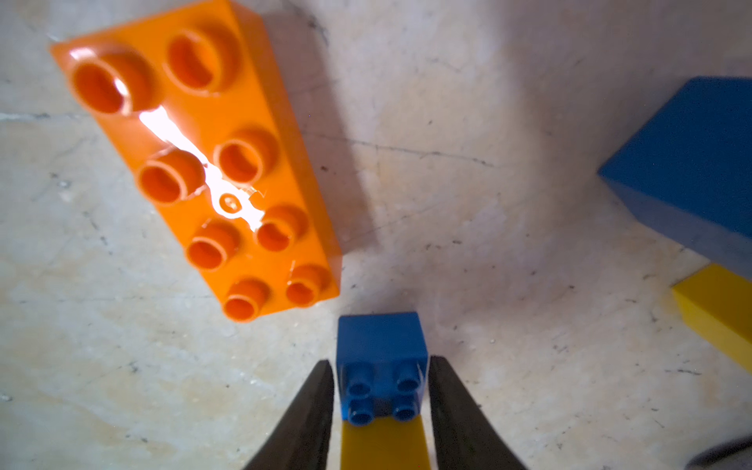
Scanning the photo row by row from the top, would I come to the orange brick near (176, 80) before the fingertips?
Yes.
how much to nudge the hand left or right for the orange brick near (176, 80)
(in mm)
About 37 mm left, I think.
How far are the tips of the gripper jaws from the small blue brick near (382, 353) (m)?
I'd put it at 0.015 m.
